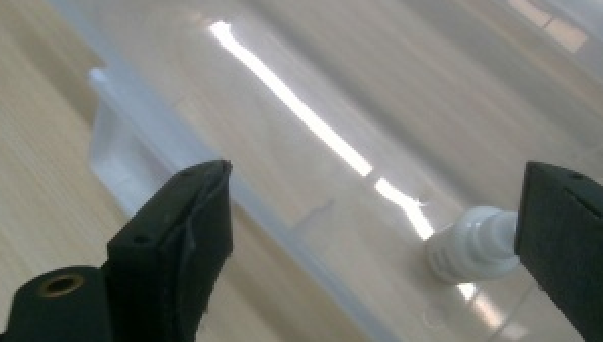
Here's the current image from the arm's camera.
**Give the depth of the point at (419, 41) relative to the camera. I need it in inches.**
Approx. 10 inches.

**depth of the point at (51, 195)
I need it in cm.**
Approx. 25 centimeters.

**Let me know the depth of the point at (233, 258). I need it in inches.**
Approx. 9 inches.

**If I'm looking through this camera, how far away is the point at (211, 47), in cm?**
Approx. 27 centimeters.

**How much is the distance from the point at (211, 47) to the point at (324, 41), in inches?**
Approx. 3 inches.

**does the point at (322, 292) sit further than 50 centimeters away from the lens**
No.

